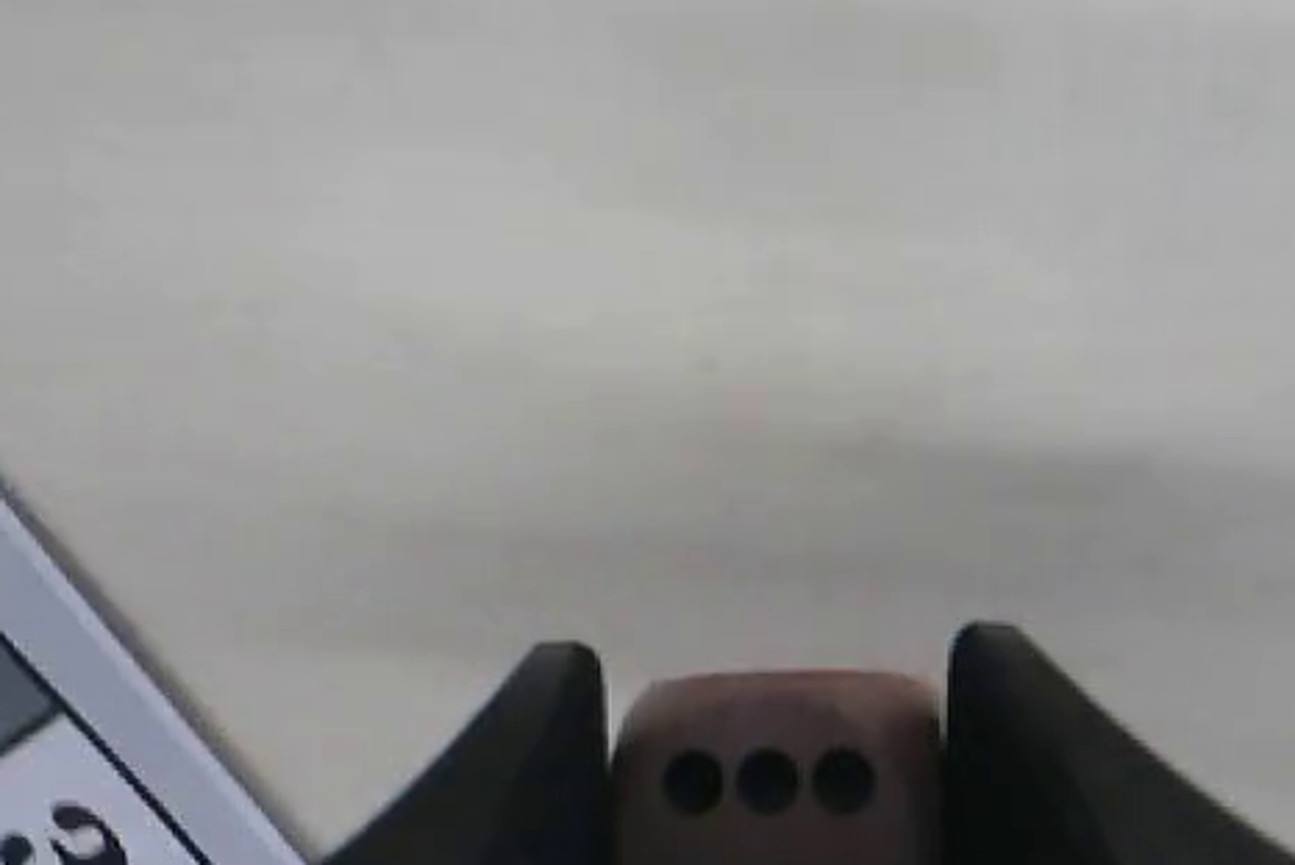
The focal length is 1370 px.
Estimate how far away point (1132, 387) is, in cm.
21.5
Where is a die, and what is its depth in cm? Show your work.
Position in the image: (773, 794)
Endpoints: (615, 851), (940, 851)
Span in the image = 940 − 615 = 325 px
True span ≈ 2.7 cm
Depth = focal length × true span / span in the image = 1370 × 2.7 / 325 = 11.4 cm
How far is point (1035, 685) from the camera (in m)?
0.103
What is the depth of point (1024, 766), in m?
0.093
